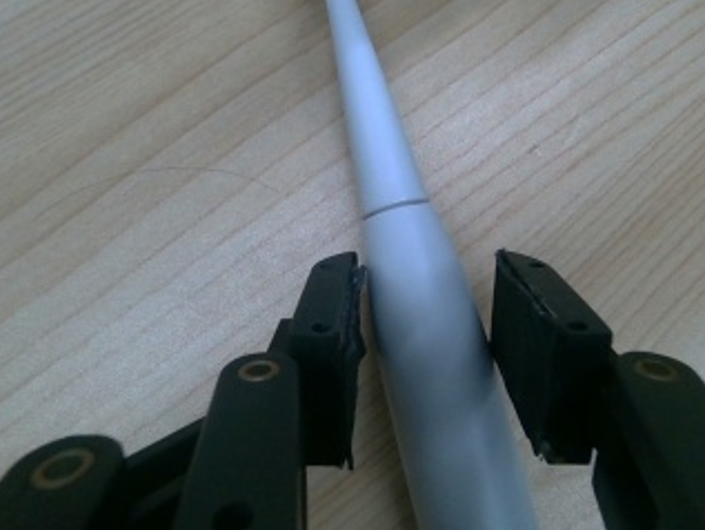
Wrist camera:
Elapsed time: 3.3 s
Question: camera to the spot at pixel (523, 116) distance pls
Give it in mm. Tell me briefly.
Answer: That's 121 millimetres.

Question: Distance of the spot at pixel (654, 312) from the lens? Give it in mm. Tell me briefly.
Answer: Depth: 116 millimetres.

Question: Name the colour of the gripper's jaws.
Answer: The gripper's jaws are black.

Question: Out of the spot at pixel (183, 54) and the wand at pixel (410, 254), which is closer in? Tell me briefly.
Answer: The nearer one is the wand at pixel (410, 254).

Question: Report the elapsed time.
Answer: The elapsed time is 3.3 s.

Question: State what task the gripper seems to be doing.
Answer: The gripper seems to be grasping or releasing a long, tapered object on a wood-grain surface.

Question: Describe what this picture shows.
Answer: Two black gripper jaws sit on either side of a long, smooth, tapered pale blue-grey object with a thin seam around it, lying on a light wood-grain surface.

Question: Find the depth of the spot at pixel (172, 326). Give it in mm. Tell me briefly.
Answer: The depth is 117 millimetres.

